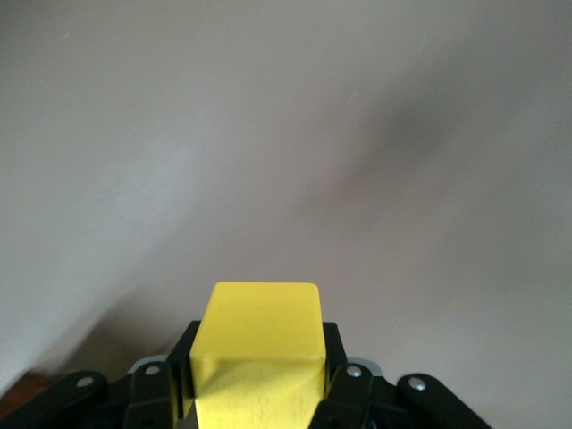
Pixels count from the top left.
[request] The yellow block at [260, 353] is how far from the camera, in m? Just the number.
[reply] 0.127
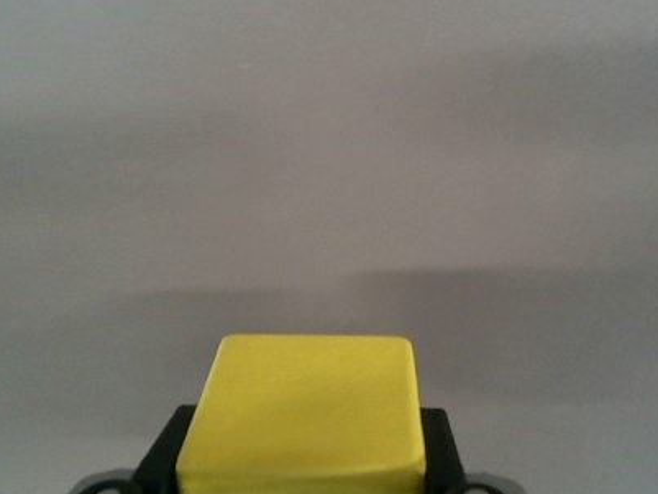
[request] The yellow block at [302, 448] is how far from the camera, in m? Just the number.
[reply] 0.124
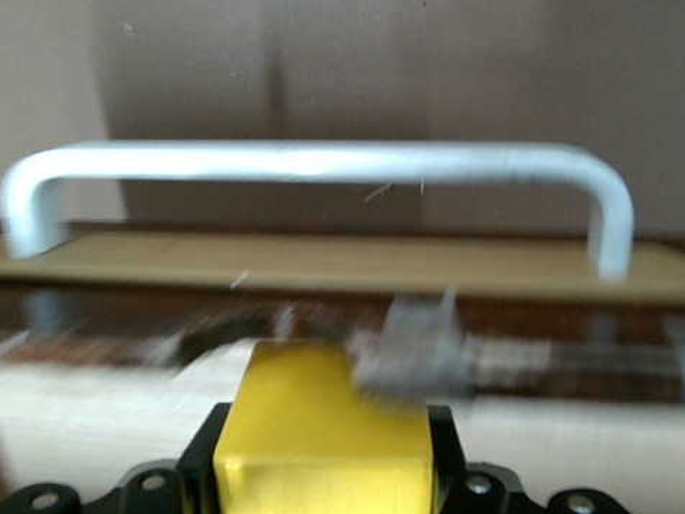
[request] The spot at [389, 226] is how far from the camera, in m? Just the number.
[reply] 0.315
